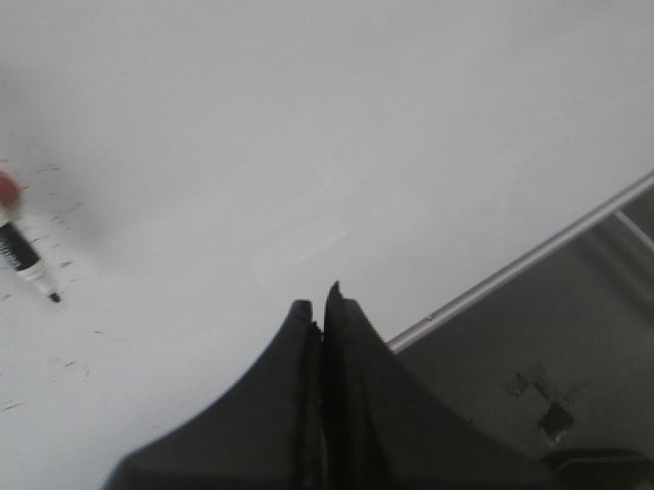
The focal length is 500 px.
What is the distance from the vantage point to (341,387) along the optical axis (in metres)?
0.092

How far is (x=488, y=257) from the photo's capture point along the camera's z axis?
1.536ft

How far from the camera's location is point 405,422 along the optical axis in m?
0.070

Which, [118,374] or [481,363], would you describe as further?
[481,363]

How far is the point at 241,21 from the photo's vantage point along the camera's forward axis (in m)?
0.304

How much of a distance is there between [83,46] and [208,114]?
77mm

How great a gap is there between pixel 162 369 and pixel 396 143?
24.4cm

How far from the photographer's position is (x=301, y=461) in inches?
2.41

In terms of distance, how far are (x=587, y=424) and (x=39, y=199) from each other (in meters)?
1.068

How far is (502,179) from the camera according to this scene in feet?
1.421

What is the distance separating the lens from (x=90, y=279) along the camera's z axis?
32.9cm

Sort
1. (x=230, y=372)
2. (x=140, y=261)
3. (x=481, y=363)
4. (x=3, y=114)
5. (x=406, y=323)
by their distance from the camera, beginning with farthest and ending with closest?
(x=481, y=363) > (x=406, y=323) > (x=230, y=372) > (x=140, y=261) > (x=3, y=114)

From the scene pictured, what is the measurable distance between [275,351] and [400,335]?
0.383 m

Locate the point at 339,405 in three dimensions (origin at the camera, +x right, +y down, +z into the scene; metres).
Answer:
(0.002, 0.034, 0.092)

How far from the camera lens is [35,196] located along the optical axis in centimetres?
29.7

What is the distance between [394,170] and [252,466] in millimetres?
345

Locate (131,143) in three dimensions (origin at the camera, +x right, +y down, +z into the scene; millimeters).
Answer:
(-120, -48, 306)

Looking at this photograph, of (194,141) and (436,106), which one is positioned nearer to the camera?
(194,141)

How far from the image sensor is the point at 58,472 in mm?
376

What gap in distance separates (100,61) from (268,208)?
14.0 centimetres

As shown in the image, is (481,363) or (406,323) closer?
(406,323)

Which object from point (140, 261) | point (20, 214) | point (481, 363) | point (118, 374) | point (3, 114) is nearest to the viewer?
point (3, 114)

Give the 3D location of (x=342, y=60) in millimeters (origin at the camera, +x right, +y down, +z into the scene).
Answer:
(10, -109, 337)
